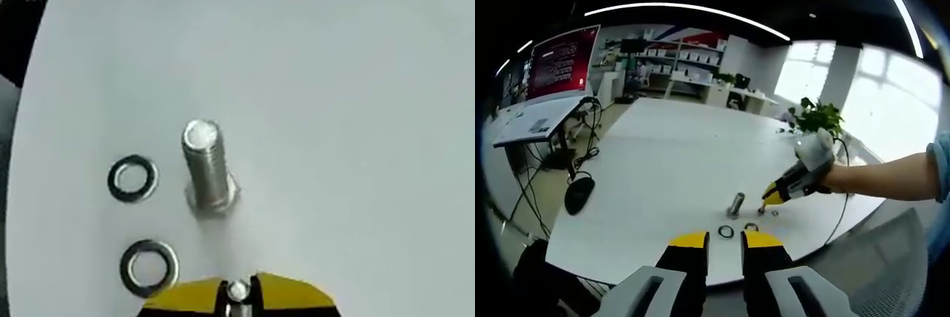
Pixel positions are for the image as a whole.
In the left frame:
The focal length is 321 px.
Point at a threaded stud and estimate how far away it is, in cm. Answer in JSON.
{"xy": [206, 168], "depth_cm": 15.5}
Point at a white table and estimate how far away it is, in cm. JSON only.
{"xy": [447, 77], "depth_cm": 26.1}
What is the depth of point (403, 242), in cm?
17.5
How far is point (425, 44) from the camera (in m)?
0.291
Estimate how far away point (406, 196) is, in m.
0.193
